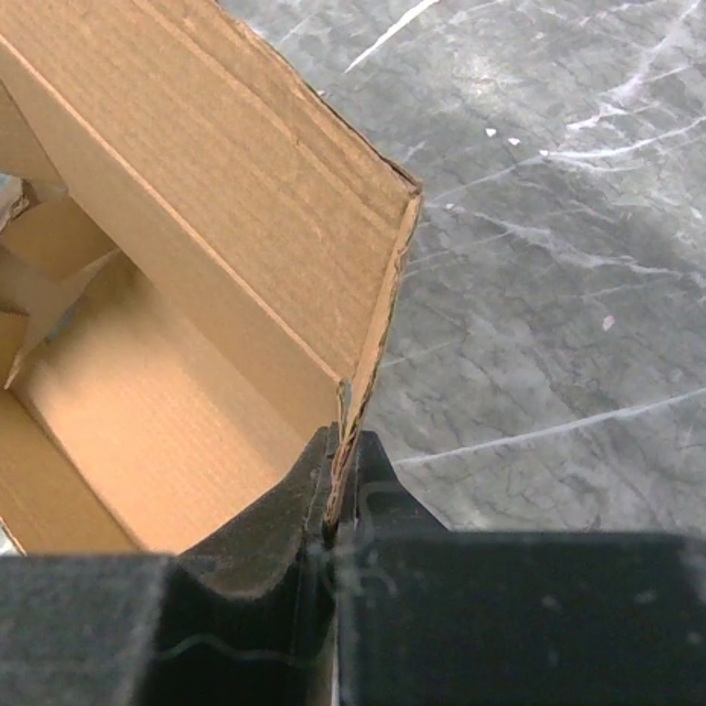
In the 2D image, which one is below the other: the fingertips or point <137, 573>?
point <137, 573>

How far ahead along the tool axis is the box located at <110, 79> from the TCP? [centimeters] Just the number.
7.1

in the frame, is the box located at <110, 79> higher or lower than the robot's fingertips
higher

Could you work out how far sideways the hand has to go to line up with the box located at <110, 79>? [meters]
left by 0.058

